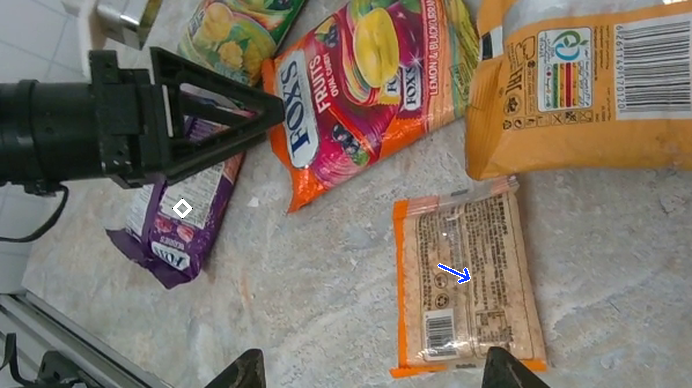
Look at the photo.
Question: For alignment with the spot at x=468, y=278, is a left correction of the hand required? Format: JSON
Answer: {"value": false}

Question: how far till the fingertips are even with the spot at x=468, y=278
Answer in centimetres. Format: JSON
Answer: {"value_cm": 12.0}

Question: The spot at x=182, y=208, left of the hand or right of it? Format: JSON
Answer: {"value": "left"}

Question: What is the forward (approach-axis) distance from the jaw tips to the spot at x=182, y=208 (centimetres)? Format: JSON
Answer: {"value_cm": 26.0}

